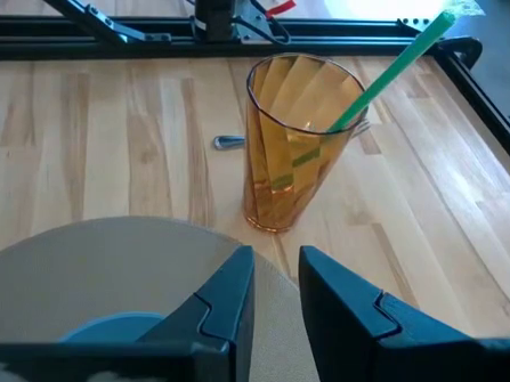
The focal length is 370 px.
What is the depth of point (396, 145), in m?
0.48
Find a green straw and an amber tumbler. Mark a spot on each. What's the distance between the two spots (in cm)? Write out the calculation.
Green straw: at (445, 21), depth ≈ 20.9 cm
Amber tumbler: at (302, 89), depth ≈ 31.5 cm
Gap in the image plane ≈ 6.6 cm
Depth gap = 31.5 - 20.9 = 10.6 cm
Straight-line distance = sqrt(gap in the image plane^2 + depth gap^2) = sqrt(6.6^2 + 10.6^2) = 12.5 cm
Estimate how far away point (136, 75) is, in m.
0.49
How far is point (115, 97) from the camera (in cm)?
46.6
